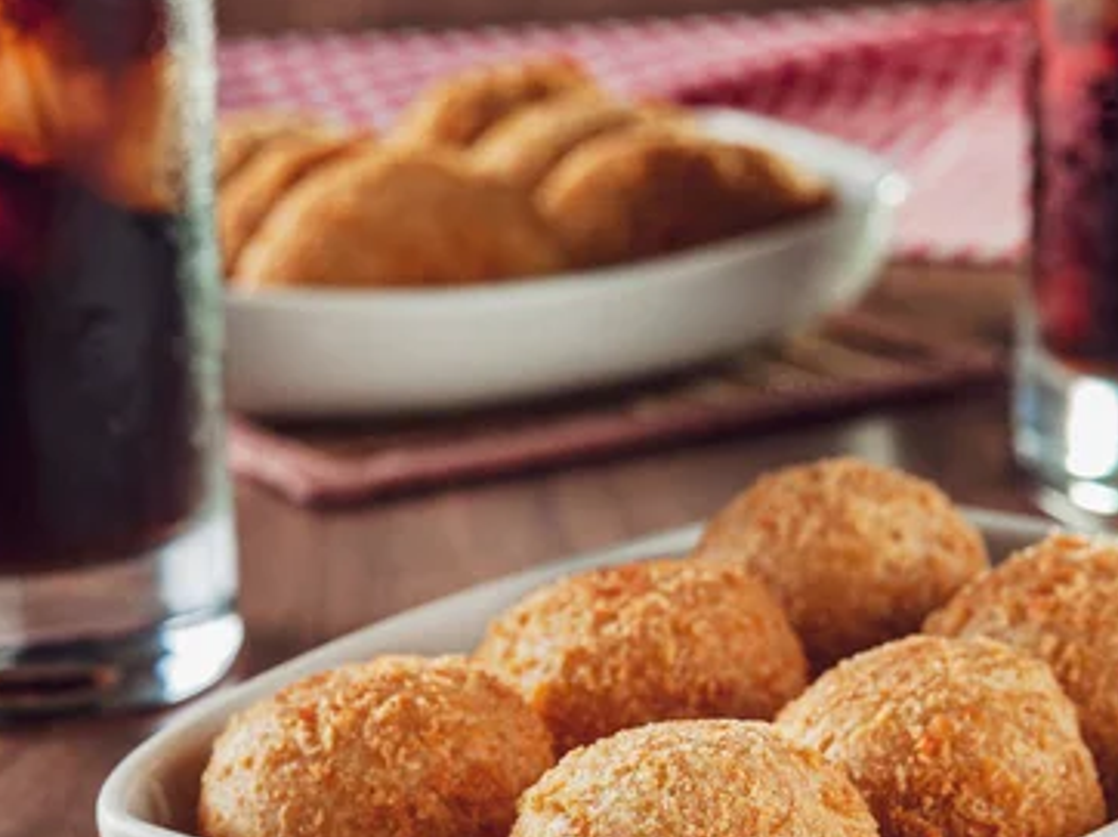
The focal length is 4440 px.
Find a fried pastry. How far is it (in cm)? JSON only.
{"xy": [399, 227], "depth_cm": 99.6}
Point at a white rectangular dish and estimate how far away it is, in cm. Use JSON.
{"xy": [566, 307], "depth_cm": 99.4}
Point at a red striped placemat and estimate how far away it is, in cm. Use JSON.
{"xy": [631, 415], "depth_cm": 101.5}
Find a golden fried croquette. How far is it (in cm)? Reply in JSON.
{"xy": [693, 835], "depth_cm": 65.1}
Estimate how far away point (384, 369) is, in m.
0.988
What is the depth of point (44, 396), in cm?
80.3
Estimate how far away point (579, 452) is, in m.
0.986
